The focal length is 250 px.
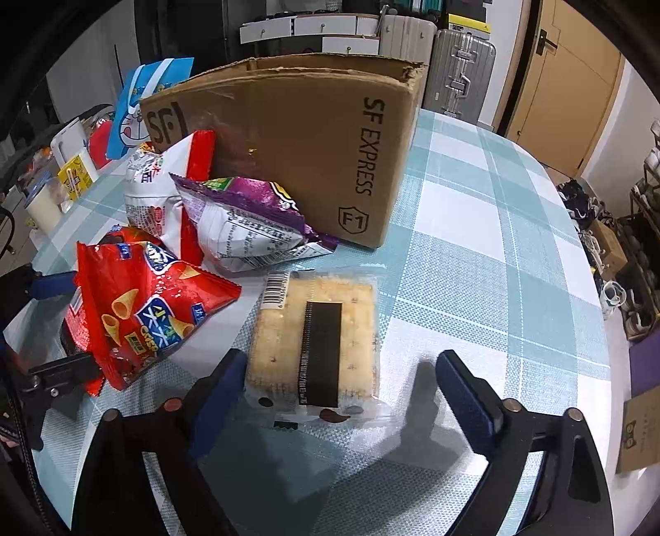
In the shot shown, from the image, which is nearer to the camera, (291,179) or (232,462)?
(232,462)

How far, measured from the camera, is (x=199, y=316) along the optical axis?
0.364 ft

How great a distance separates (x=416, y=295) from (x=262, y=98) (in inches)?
5.30

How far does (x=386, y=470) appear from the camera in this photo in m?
0.09

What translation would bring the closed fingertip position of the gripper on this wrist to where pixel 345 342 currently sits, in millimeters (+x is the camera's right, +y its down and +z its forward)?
(0, -13, -25)

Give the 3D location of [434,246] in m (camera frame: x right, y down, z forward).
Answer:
(0.063, -0.027, 0.165)

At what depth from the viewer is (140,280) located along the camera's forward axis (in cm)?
9.0

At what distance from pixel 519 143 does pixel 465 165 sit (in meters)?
1.98

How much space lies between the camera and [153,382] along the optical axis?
104mm

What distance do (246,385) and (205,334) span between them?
0.05 meters

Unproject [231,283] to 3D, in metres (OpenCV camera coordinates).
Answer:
(-0.059, -0.001, 0.127)

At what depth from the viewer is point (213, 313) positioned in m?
0.13

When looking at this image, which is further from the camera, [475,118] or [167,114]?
[475,118]

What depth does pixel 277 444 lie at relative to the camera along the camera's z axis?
0.10 m

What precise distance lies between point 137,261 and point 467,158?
12.79 inches

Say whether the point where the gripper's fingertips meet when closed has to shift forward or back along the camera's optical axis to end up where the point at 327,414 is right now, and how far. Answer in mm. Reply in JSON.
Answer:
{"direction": "back", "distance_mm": 39}

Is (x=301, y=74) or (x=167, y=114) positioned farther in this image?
(x=167, y=114)

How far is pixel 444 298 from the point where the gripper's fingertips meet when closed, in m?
0.07

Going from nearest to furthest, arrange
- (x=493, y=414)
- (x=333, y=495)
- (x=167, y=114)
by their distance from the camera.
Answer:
(x=493, y=414) < (x=333, y=495) < (x=167, y=114)

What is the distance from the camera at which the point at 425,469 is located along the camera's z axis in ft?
0.30

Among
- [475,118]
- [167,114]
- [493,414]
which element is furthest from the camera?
[475,118]

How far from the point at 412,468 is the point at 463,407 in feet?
0.14

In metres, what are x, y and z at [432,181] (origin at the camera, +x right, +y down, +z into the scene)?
(0.083, -0.096, 0.211)

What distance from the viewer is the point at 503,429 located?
57 mm

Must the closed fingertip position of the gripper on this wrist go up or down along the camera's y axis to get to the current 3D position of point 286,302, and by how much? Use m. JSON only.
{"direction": "up", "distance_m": 0.029}

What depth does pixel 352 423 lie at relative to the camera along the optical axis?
0.339 ft

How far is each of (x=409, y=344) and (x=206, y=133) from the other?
0.17m
